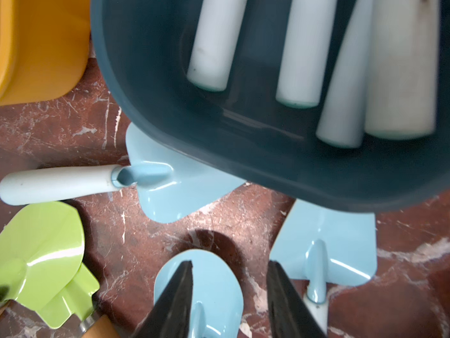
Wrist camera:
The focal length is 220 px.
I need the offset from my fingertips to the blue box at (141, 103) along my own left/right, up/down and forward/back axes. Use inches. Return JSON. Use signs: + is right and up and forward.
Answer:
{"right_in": -1.6, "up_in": 2.4, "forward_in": 1.4}
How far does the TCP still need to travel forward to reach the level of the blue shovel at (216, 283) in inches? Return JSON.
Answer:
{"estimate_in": 1.7}
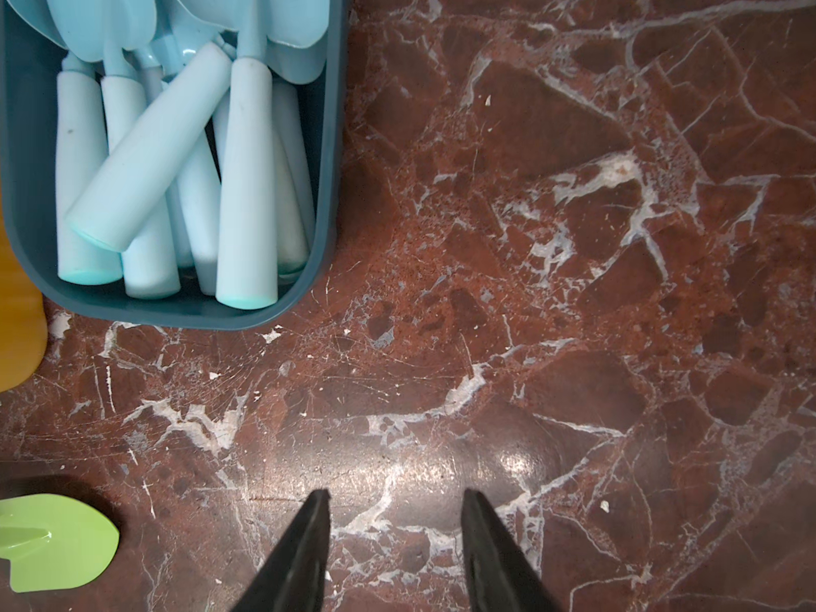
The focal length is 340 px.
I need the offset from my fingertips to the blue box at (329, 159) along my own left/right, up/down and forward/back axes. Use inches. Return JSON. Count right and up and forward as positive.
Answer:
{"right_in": -1.2, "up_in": 2.9, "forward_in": 4.1}
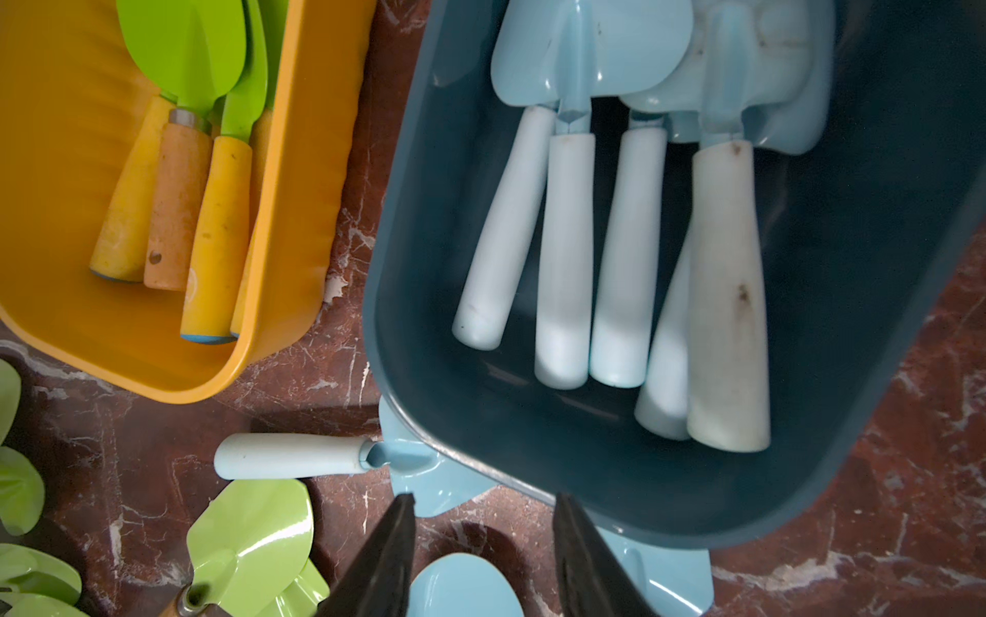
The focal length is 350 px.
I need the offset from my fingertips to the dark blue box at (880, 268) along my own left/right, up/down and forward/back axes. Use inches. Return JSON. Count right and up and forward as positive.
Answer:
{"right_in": 4.8, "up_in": 2.0, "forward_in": 1.6}
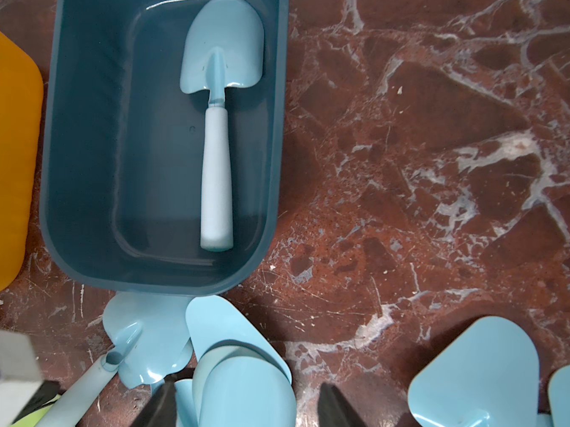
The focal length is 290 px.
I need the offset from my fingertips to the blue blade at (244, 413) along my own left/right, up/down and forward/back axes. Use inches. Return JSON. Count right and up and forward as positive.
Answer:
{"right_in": -0.1, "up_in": -4.3, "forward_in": 2.6}
